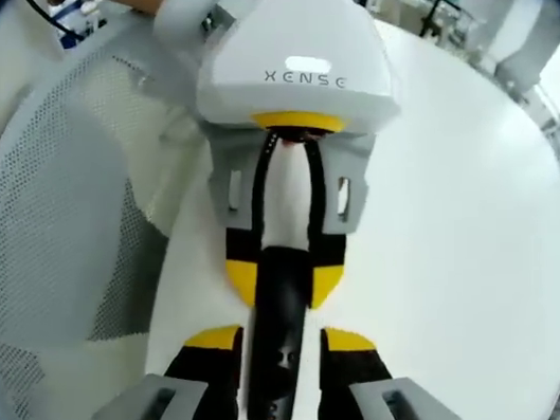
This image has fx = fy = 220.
* **camera-to-spot at 159,382 distance:** 1.8 in
* **deeper object, the remote at 282,333 vs the spot at 443,237:** the spot at 443,237
* **the spot at 453,114 distance from viewpoint:** 10.9 in
* **distance camera to the spot at 384,357:** 6.2 in
* **depth to the spot at 363,259:** 7.4 in
